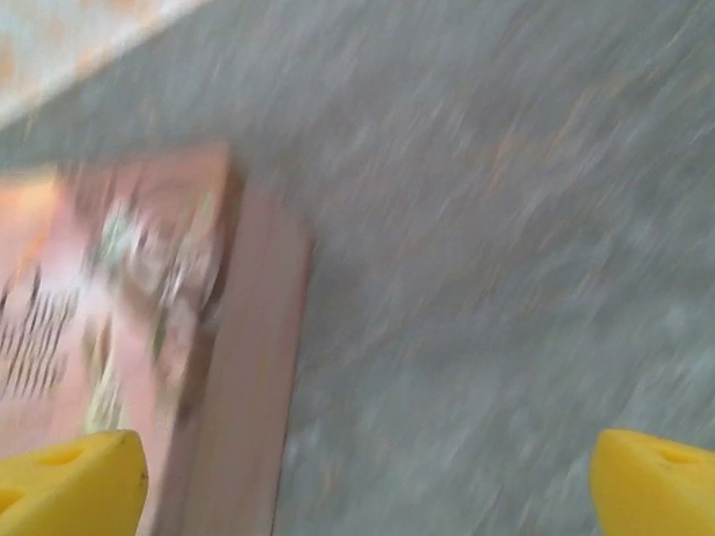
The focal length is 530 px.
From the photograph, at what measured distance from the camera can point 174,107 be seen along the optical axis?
0.395m

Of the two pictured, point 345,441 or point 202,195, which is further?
point 345,441

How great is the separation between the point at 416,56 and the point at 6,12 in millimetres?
358

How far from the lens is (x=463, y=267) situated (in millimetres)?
261

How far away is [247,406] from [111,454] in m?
0.151

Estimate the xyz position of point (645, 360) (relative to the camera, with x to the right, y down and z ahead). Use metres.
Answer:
(0.118, 0.038, 0.215)

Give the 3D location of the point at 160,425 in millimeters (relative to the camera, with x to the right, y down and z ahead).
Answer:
(-71, 57, 194)

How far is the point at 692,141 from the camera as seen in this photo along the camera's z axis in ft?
0.782

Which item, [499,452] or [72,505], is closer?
[72,505]

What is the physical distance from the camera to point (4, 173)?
456 millimetres

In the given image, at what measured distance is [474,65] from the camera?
0.301 m

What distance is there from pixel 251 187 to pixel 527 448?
6.52 inches

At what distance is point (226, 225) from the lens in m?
0.224

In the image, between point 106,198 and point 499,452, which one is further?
point 106,198

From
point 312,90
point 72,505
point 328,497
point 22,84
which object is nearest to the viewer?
point 72,505

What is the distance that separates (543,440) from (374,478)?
7.7 cm

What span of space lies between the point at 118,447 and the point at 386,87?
0.279 meters

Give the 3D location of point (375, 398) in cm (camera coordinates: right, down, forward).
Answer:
(0.9, 6.2, 25.5)

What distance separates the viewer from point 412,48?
1.065ft

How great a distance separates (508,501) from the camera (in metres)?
0.218

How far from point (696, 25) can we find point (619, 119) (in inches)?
2.50

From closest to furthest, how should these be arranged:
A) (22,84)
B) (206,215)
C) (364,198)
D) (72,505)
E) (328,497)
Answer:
1. (72,505)
2. (206,215)
3. (328,497)
4. (364,198)
5. (22,84)

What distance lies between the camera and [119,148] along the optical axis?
0.404 metres
